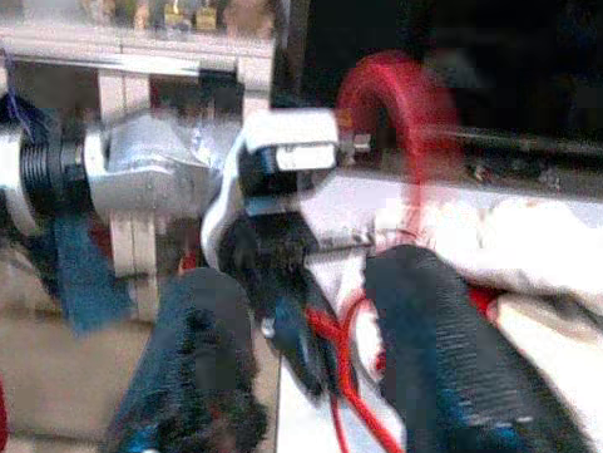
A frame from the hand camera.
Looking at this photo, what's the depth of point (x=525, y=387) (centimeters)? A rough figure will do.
~6 cm
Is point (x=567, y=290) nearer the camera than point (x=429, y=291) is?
no
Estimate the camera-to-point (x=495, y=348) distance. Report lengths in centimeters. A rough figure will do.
~7 cm
